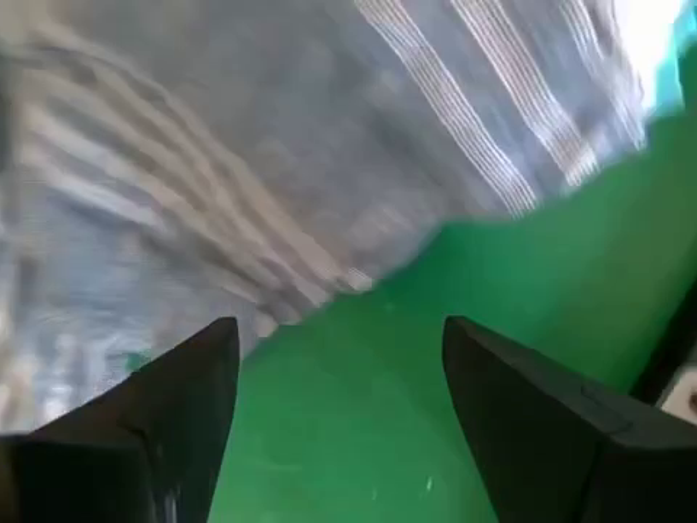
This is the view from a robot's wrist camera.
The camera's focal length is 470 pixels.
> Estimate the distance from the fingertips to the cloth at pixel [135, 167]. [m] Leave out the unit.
0.150
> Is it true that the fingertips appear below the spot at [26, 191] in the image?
yes
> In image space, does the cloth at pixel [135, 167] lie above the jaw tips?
yes
